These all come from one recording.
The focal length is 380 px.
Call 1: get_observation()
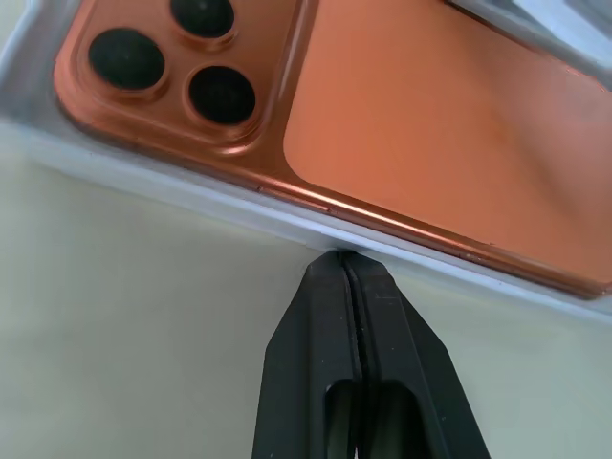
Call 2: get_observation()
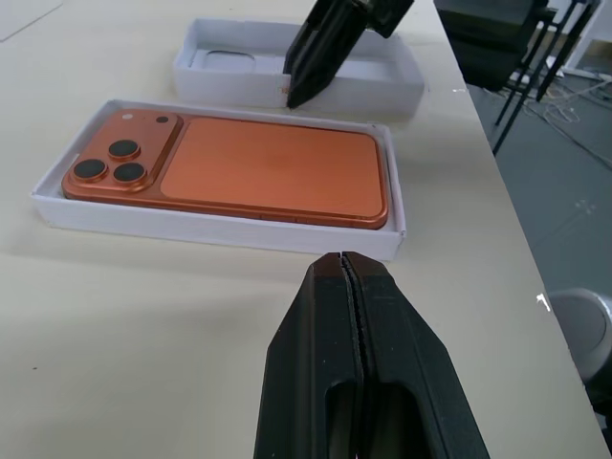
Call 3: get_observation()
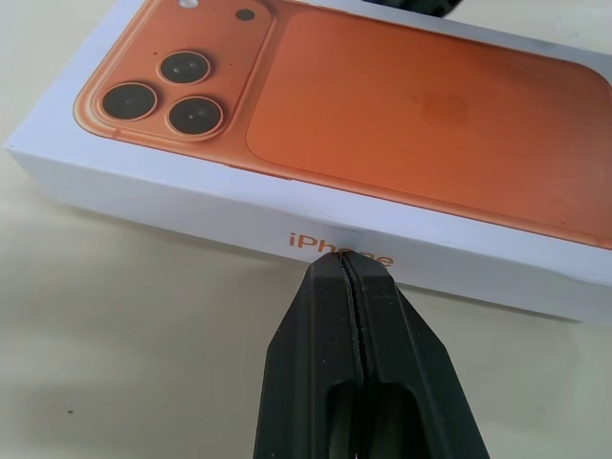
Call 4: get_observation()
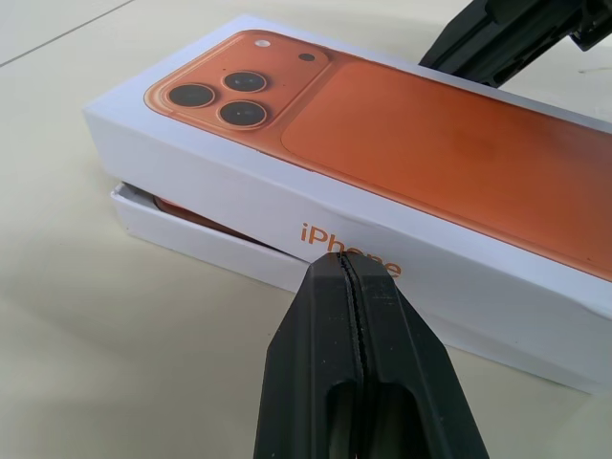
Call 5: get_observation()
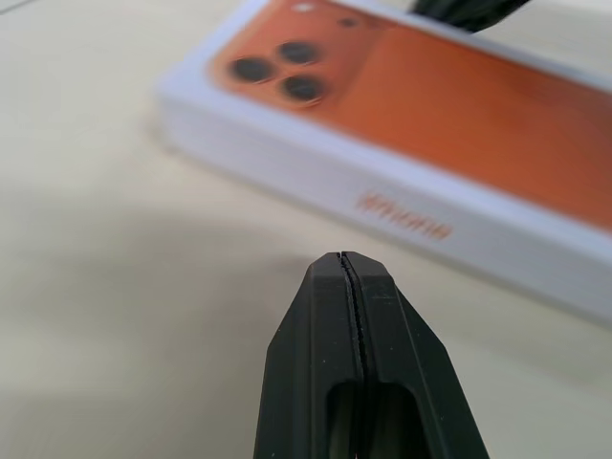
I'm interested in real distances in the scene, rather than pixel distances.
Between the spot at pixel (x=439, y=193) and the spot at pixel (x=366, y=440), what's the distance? 73 millimeters.
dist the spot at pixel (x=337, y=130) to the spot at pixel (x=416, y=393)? 84 millimeters.
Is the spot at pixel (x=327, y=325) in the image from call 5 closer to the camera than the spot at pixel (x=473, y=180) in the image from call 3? Yes.
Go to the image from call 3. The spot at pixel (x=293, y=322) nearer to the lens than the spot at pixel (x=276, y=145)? Yes.
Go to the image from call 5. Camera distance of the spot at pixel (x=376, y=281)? 74 millimeters.
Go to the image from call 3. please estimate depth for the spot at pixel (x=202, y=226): 104 millimeters.
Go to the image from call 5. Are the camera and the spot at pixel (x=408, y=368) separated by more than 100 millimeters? No.
